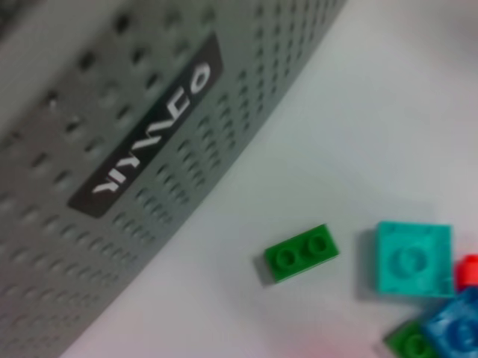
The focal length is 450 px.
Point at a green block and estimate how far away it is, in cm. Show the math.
Pixel: (300, 253)
Edges: (269, 266), (333, 238)
Size in pixels = √((333 - 269)² + (266 - 238)²) = 70 px
True size ≈ 3.2 cm
Depth = focal length × true size / size in pixels = 450 × 3.2 / 70 = 20.6 cm
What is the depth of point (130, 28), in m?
0.090
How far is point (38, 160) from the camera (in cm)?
9.3
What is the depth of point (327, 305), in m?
0.210
